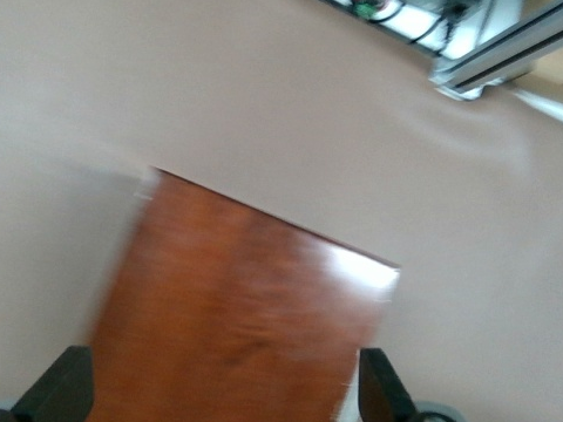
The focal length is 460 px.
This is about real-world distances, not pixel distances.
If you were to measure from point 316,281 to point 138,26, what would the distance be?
44.2 centimetres

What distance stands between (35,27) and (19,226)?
27.4cm

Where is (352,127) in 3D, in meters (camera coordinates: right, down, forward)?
(0.105, -0.125, 0.680)

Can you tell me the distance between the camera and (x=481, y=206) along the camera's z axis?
0.716 m

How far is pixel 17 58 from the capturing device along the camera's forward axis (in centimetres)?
58.9

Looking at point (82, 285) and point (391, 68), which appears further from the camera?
point (391, 68)

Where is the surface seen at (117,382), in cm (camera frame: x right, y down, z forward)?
(-14.9, 15.7, 40.8)

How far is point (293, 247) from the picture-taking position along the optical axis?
0.443 meters

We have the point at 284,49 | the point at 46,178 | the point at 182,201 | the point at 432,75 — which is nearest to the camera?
the point at 182,201

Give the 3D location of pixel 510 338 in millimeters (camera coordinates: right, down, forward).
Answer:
(350, 195, 719)

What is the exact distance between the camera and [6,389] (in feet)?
1.891

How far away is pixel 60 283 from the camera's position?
593 mm

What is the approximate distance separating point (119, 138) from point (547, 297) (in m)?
0.690

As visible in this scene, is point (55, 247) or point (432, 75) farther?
point (432, 75)

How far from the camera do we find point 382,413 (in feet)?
0.411

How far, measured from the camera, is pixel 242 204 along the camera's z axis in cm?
43.5

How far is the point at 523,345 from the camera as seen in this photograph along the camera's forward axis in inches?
28.47

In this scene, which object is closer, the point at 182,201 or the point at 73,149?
the point at 182,201

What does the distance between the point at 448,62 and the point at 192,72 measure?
0.389 m

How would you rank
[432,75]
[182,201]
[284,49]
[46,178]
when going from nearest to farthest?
[182,201] < [46,178] < [284,49] < [432,75]

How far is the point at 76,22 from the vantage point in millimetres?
606

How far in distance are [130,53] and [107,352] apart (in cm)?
41.3

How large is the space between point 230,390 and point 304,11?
534 mm
